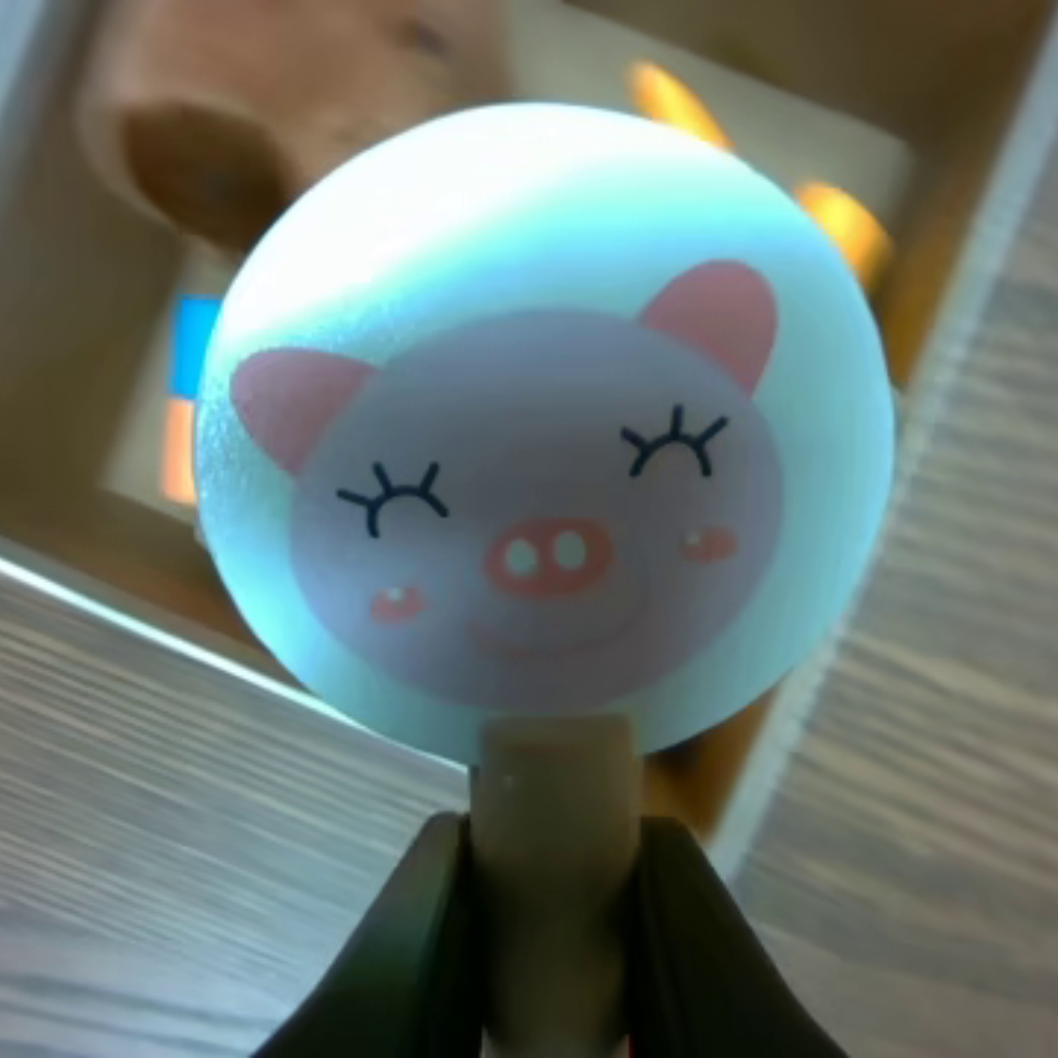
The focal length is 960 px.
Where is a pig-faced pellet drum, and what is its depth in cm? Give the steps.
Position in the image: (542, 459)
Opposite edges: (197, 447), (893, 411)
Span in the image = √((893 - 197)² + (447 - 411)²) = 697 px
Physical span ≈ 5.8 cm
Distance = focal length × physical span / span in the image = 960 × 5.8 / 697 = 8.0 cm
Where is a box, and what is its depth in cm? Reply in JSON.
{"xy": [900, 92], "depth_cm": 25.1}
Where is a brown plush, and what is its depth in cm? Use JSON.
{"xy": [242, 89], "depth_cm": 16.9}
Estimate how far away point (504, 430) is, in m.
0.07
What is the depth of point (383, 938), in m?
0.07
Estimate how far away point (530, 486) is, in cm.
7.6
